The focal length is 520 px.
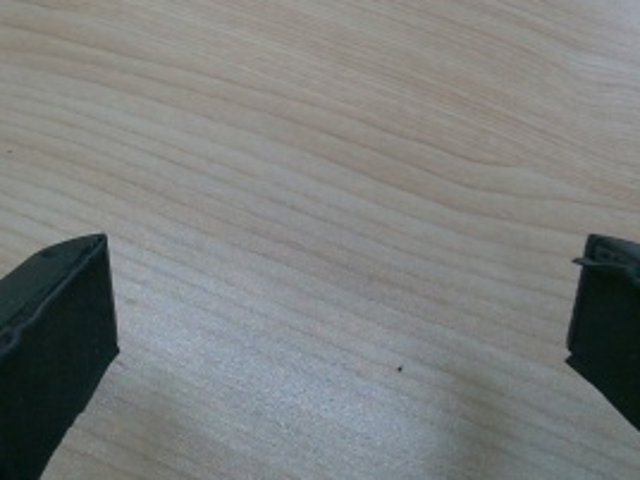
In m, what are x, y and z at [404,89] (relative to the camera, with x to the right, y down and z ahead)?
(0.027, -0.049, 0.167)

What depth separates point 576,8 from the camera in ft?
0.639

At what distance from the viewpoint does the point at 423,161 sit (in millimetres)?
153

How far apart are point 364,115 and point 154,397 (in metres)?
0.100

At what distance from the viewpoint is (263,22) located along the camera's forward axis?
17.9 cm

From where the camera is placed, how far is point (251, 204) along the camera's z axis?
0.141 m

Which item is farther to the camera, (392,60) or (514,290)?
(392,60)

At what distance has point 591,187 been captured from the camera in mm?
153

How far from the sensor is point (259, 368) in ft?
0.393

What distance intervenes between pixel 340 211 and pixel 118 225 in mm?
60

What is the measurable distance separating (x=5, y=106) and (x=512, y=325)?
6.20 inches

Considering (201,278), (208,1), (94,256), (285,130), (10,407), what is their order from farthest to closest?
(208,1) → (285,130) → (201,278) → (94,256) → (10,407)

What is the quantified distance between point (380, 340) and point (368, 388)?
0.039 feet

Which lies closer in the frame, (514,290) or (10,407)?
(10,407)

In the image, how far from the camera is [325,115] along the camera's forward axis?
0.159m

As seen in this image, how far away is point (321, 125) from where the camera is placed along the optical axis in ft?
0.515

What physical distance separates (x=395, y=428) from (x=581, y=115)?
116 millimetres

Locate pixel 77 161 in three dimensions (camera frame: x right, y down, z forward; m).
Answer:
(-0.069, -0.023, 0.144)

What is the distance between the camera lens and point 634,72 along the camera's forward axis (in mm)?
179

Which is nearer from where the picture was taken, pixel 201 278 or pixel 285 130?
pixel 201 278

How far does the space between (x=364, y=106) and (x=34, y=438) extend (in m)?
0.128

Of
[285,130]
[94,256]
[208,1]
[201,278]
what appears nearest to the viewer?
[94,256]

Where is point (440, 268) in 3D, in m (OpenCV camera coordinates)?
(0.031, 0.007, 0.136)
